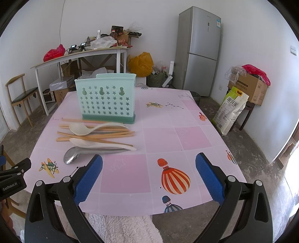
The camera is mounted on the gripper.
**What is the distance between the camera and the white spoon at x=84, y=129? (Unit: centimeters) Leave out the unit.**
30.3

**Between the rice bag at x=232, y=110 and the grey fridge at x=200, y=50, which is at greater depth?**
grey fridge

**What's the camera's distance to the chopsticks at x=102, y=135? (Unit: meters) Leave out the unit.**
0.301

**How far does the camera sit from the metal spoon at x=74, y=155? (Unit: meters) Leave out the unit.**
0.216

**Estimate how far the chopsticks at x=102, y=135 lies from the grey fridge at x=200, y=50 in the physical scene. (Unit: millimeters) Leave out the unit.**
1940

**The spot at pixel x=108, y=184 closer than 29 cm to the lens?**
Yes

